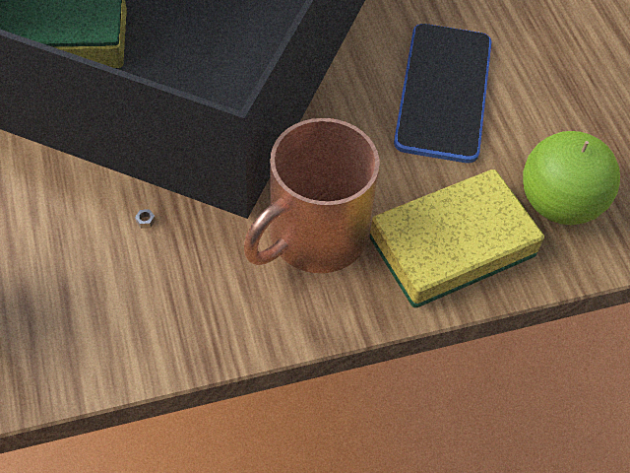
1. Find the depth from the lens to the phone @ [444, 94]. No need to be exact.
about 80 centimeters
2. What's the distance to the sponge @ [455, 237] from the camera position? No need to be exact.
about 70 centimeters
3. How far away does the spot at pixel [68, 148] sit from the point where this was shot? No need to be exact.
about 75 centimeters
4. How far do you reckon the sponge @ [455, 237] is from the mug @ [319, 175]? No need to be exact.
about 11 centimeters
